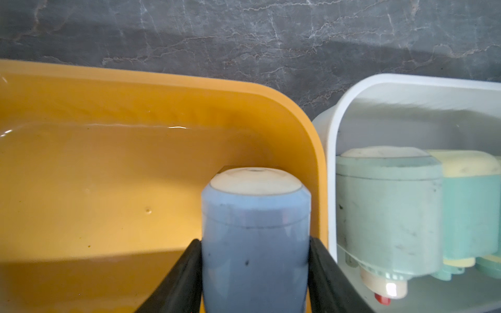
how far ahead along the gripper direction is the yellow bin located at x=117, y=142 6.6 centimetres
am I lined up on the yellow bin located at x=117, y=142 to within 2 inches No
